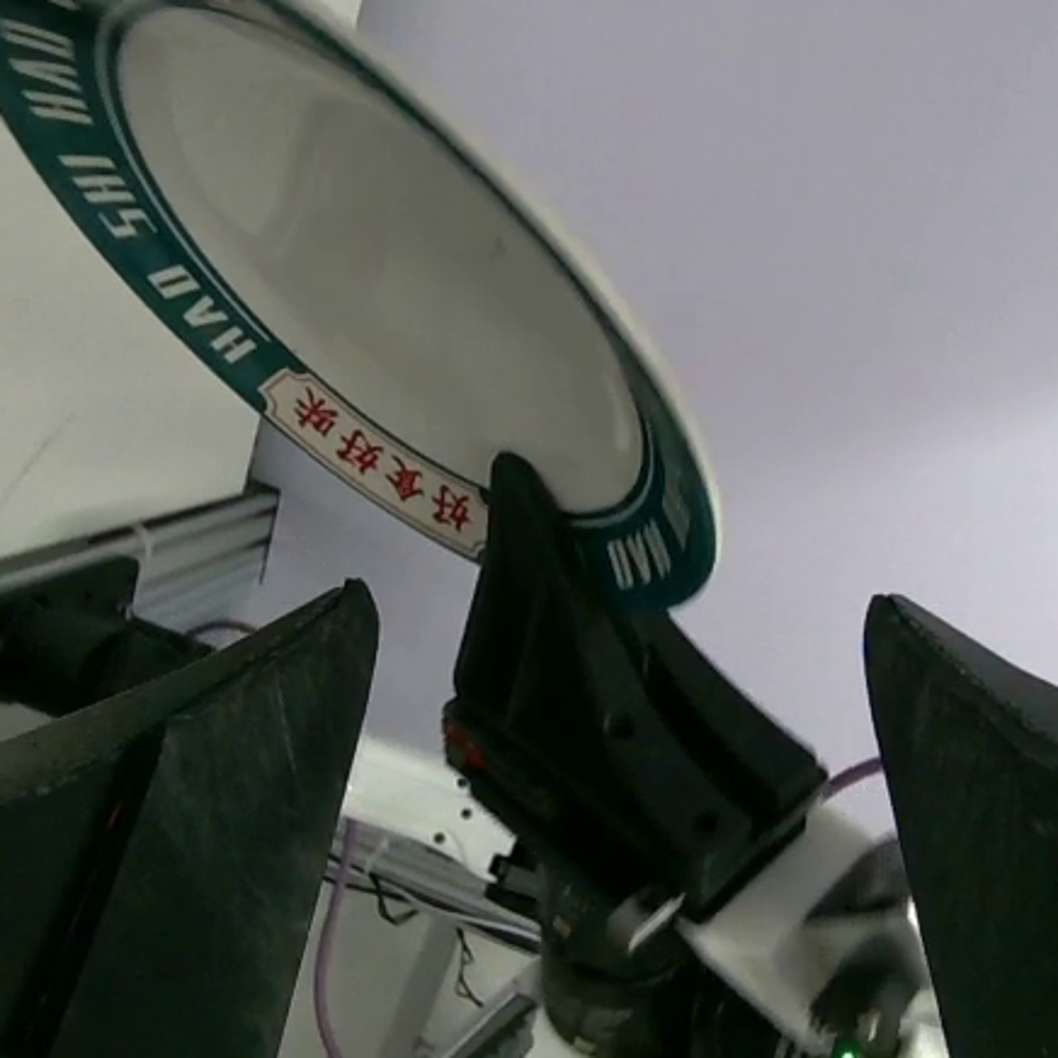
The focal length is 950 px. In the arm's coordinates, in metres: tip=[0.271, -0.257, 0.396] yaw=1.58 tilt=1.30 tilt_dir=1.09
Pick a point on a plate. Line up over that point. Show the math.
Plate: at (299, 217)
Spot straight below the gripper: left of the image
Offset right in the image ~ 0.072 m
Offset up in the image ~ -0.065 m
Image right, in the arm's axes = (cos(yaw), sin(yaw)) = (cos(1.58), sin(1.58)) = (-0.009, 1.000)
Image up, in the arm's axes = (-sin(yaw), cos(yaw)) = (-1.000, -0.009)
Move = offset right * image right + offset up * image up = 0.072 * (-0.009, 1.000) + (-0.065) * (-1.000, -0.009) = (0.064, 0.073) m
Goal = tip + move = (0.271, -0.257) + (0.064, 0.073) = (0.335, -0.184) m
Distance to move = sqrt(0.064**2 + 0.073**2) = 0.097 m
Lined up before moving (within 0.02 m)? 0.097 >= 0.02, so no
